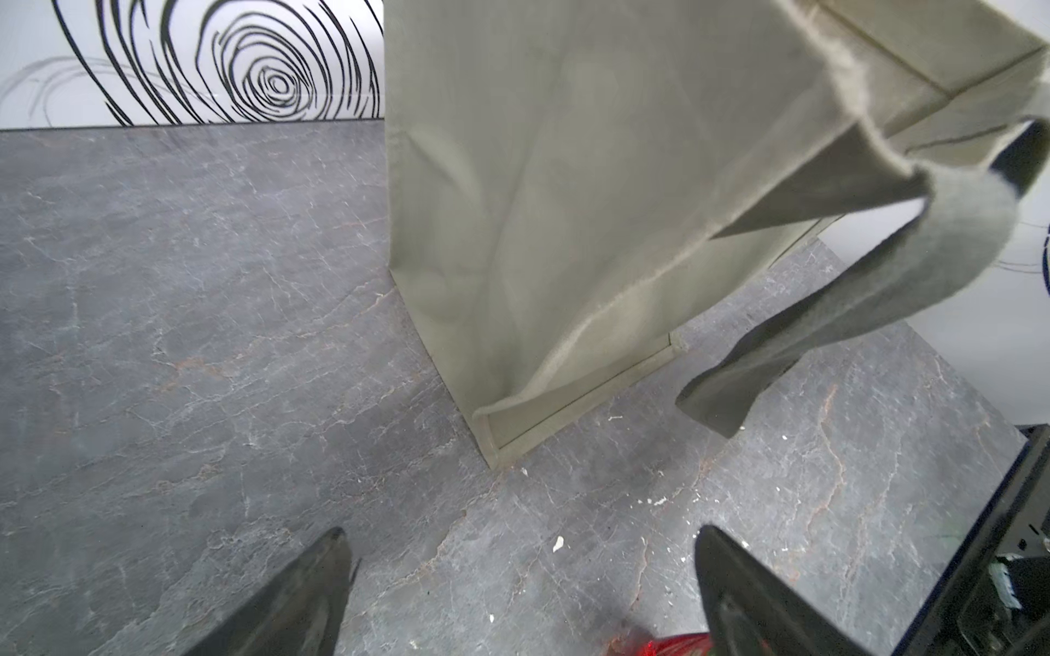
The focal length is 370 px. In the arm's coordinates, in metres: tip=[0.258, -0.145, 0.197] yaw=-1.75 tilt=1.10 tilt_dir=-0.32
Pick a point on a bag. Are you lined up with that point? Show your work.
Bag: at (548, 194)
Where the gripper would land if lowered straight down: (450, 581)
Error right in the picture ≈ 0.007 m
Error up in the picture ≈ 0.112 m
Picture right, in the arm's axes = (cos(yaw), sin(yaw)) = (cos(-1.75), sin(-1.75)) = (-0.178, -0.984)
Picture up, in the arm's axes = (-sin(yaw), cos(yaw)) = (0.984, -0.178)
Move = error right × picture right + error up × picture up = 0.007 × (-0.178, -0.984) + 0.112 × (0.984, -0.178) = (0.109, -0.027) m
New position = tip + move = (0.258, -0.145) + (0.109, -0.027) = (0.367, -0.172) m
Distance to move = √(0.109² + (-0.027)²) = 0.112 m
Lined up (within 0.02 m)? 0.112 ≥ 0.02, so no
